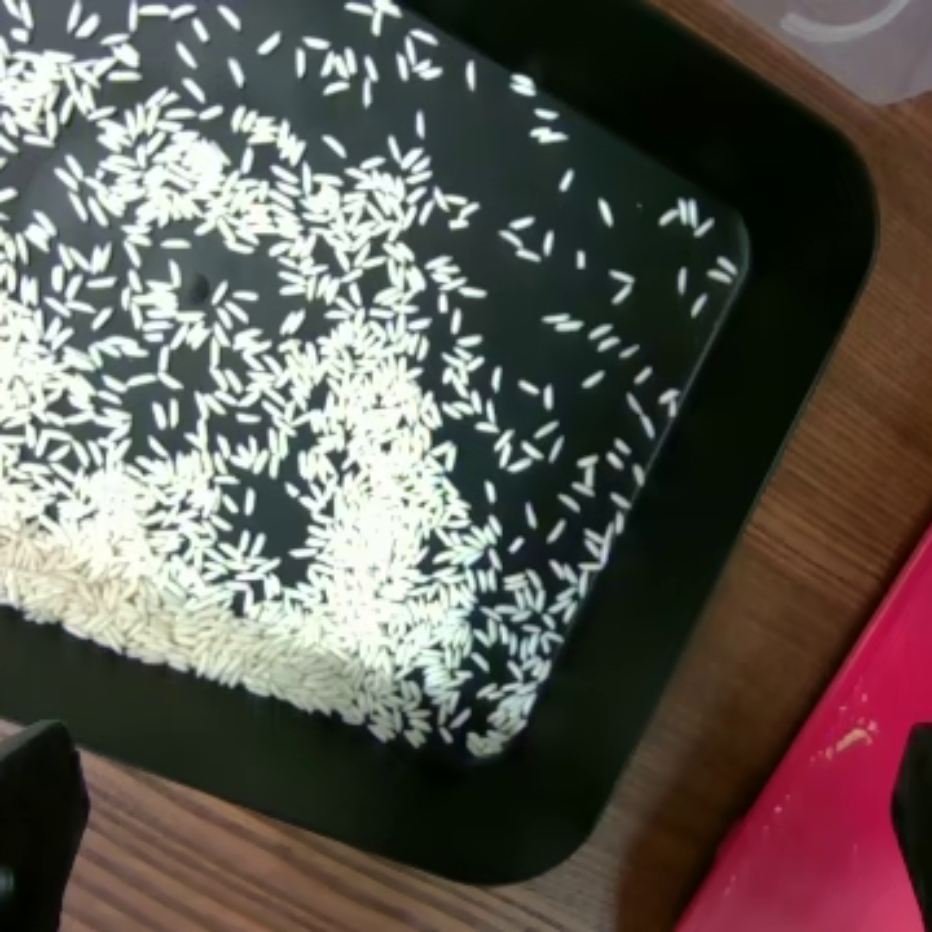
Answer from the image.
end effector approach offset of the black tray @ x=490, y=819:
7.7 cm
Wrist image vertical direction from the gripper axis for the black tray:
Down
